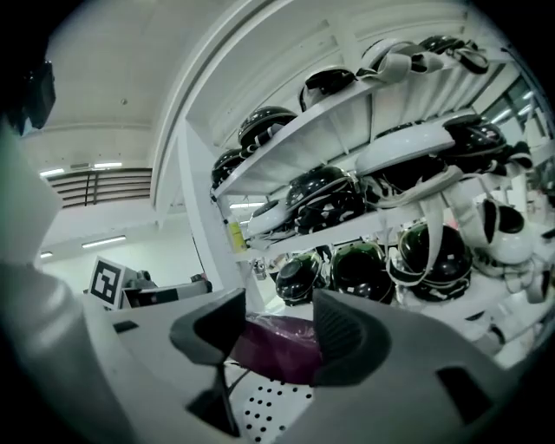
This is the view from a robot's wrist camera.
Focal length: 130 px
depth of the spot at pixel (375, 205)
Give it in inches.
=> 15.6in.
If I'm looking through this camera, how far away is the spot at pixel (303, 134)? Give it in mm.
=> 490mm.
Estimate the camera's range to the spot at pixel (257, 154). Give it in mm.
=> 525mm.
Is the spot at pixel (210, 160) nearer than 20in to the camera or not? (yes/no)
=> No.
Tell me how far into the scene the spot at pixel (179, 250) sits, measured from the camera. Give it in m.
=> 3.336m.
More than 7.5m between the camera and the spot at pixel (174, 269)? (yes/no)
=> No.
